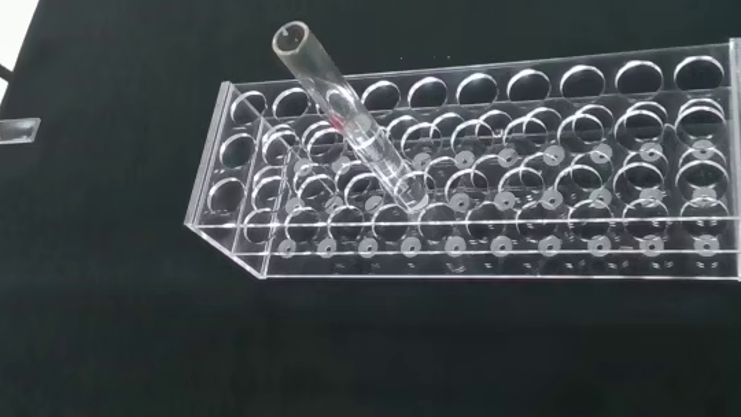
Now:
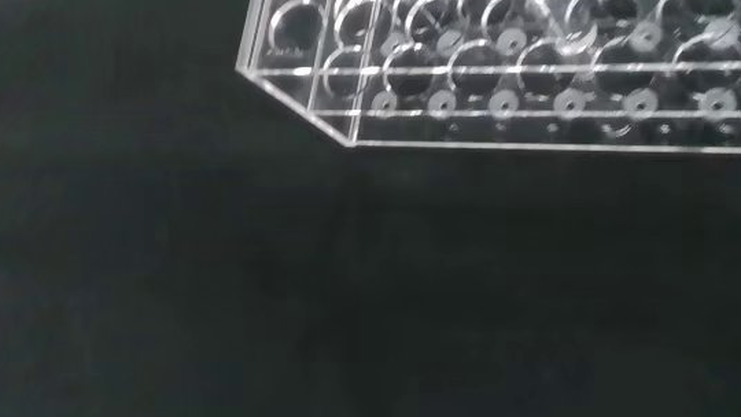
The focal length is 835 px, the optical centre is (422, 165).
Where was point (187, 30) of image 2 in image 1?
[142, 195]
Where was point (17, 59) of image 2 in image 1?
[4, 217]
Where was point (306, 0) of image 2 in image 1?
[234, 178]
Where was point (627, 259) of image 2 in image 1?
[445, 351]
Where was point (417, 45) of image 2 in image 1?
[309, 207]
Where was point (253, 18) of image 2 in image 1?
[197, 190]
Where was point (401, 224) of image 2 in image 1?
[295, 332]
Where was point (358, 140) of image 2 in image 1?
[268, 274]
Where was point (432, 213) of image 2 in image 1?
[318, 324]
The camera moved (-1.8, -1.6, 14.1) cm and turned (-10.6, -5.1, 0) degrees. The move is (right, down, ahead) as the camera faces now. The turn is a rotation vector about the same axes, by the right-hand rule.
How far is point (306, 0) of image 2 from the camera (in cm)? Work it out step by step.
Same point in image 1: (234, 178)
Lens distortion: small
With the camera's turn undone = (234, 178) rotated by (10.6, 5.1, 0) degrees = (309, 23)
Parallax in y = 23 - 0 = 23 px
Pixels from centre = 23 - 165 = -142 px
Depth = (focal length * move down - pixels from centre * move ahead) / parallax = (835 * (-1.6) - (-142) * 14.1) / 23 = (-1336 - (-2002.2)) / 23 = 666.2 / 23 = 29.0 cm
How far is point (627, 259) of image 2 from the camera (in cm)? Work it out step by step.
Same point in image 1: (445, 351)
Lens distortion: small
With the camera's turn undone = (445, 351) rotated by (10.6, 5.1, 0) degrees = (519, 194)
Parallax in x = 519 - 627 = -108 px
Pixels from centre = 519 - 422 = 97 px
Depth = (focal length * move right - pixels from centre * move ahead) / parallax = (835 * (-1.8) - 97 * 14.1) / (-108) = (-1503 - 1367.7) / (-108) = -2870.7 / (-108) = 26.6 cm
